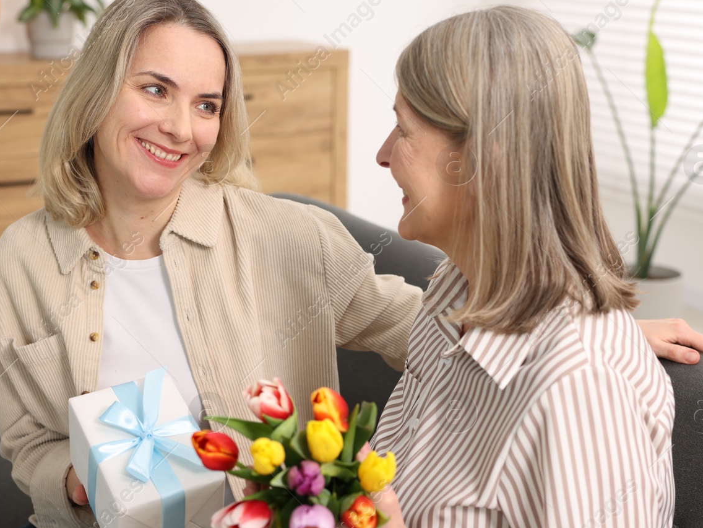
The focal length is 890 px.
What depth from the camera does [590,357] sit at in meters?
1.03

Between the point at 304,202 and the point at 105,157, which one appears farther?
the point at 304,202

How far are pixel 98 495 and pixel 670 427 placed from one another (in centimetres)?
82

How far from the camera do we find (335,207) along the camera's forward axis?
244 cm

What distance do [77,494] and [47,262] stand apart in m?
0.42

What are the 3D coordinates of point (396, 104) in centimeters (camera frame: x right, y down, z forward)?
(6, -21, 118)

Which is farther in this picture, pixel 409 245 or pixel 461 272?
pixel 409 245

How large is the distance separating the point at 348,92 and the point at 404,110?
3.41 meters

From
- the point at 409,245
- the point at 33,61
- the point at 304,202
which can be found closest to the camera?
the point at 409,245

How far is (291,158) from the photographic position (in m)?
4.43

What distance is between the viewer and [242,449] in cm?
157

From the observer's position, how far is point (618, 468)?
3.25ft

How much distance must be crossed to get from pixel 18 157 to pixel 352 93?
2.08 meters

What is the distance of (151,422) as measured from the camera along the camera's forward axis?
1.34 m

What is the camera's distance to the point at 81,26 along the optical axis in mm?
4340

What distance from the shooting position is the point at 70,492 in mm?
1516

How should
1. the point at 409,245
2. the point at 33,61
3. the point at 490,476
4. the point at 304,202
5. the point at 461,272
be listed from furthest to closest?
1. the point at 33,61
2. the point at 304,202
3. the point at 409,245
4. the point at 461,272
5. the point at 490,476

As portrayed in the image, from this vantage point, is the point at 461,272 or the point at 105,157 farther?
the point at 105,157

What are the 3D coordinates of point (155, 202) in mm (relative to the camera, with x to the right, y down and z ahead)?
(-358, -112, 1623)

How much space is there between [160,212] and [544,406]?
89 cm

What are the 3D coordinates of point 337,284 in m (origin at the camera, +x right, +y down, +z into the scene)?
(-0.03, 0.04, 1.65)

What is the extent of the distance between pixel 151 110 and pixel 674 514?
107 centimetres

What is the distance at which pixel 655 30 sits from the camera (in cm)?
457
